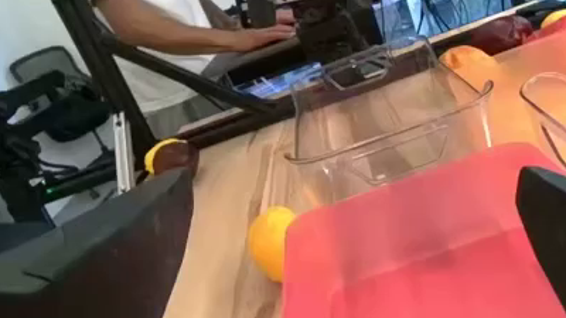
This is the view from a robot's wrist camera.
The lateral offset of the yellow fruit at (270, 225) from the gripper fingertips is 5 centimeters left.
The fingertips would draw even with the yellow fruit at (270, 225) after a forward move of 23 centimeters.
